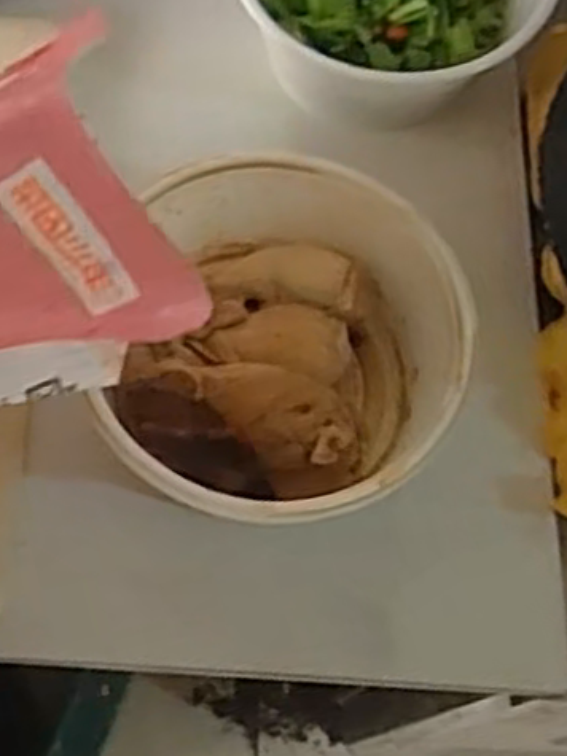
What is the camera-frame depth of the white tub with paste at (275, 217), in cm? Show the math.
Edges: (90, 394), (465, 394)
Actual size parallel to the image plane ≈ 17.8 cm
Apparent size = 465 - 90 = 375 px
Focal length ≈ 1080 px
Distance from the camera = focal length × actual size / apparent size = 1080 × 17.8 / 375 = 51.3 cm
